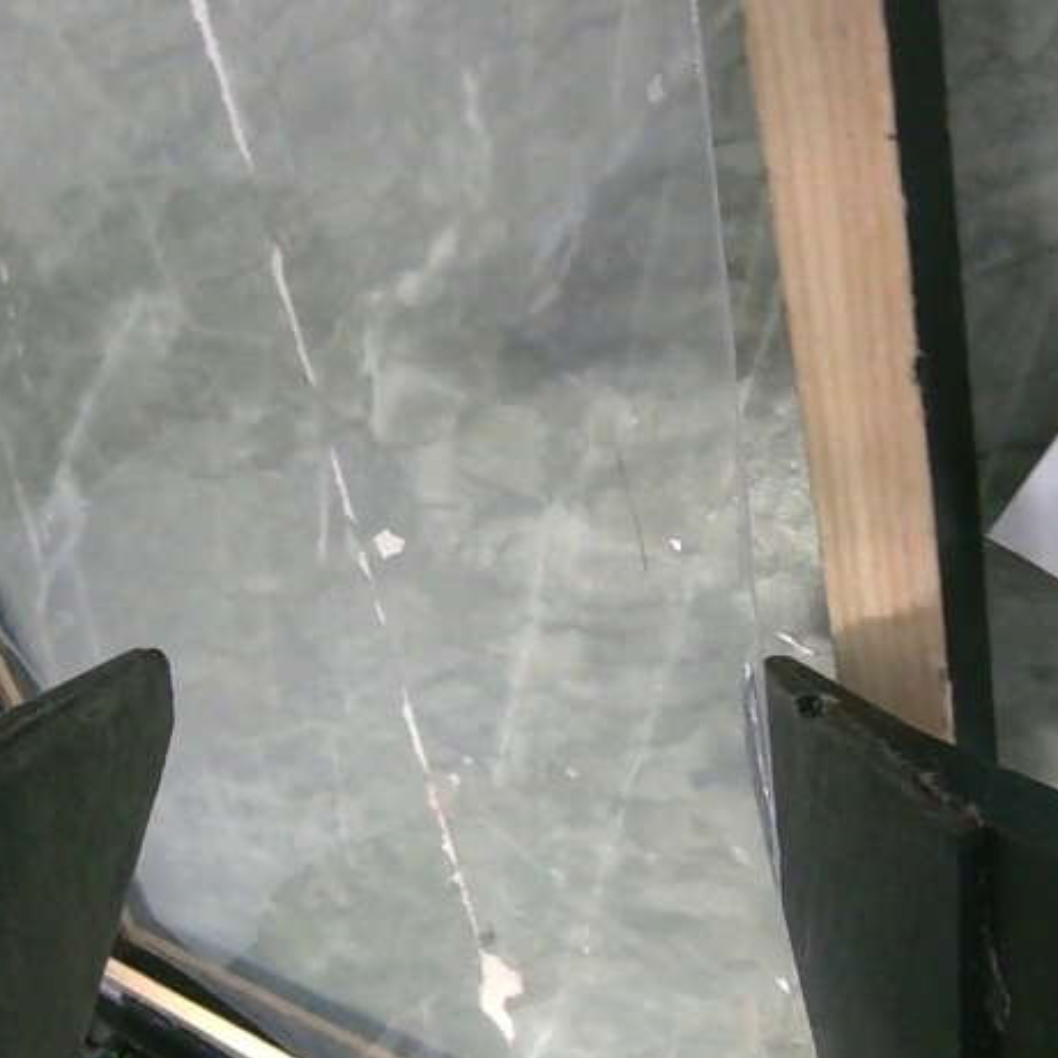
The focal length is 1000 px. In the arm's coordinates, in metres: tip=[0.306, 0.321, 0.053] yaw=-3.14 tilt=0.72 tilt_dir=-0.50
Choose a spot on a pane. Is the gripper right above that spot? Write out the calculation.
Pane: at (279, 254)
Where the gripper would land: (601, 560)
Offset right in the picture: about -0.072 m
Offset up in the picture: about 0.043 m
Picture right, in the arm's axes = (cos(yaw), sin(yaw)) = (cos(-3.14), sin(-3.14)) = (-1.000, -0.002)
Picture up, in the arm's axes = (-sin(yaw), cos(yaw)) = (0.002, -1.000)
Move = offset right * picture right + offset up * picture up = -0.072 * (-1.000, -0.002) + 0.043 * (0.002, -1.000) = (0.072, -0.043) m
Goal = tip + move = (0.306, 0.321) + (0.072, -0.043) = (0.378, 0.278) m
Length of the move = sqrt(0.072^2 + (-0.043)^2) = 0.084 m
Lined up (within 0.02 m)? 0.084 >= 0.02, so no
